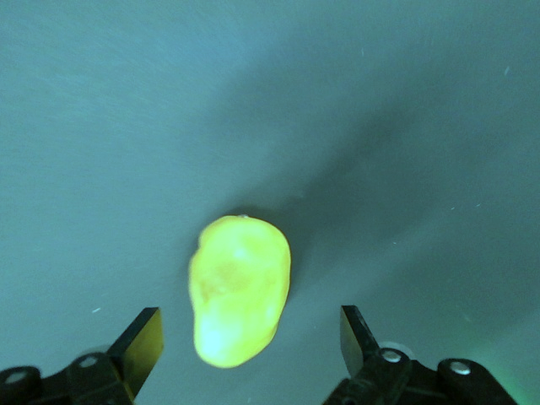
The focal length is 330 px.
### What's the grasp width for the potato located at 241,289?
Around 59 mm, I'd say.

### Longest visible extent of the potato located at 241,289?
Roughly 90 mm at its longest.

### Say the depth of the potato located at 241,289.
It's about 179 mm away.

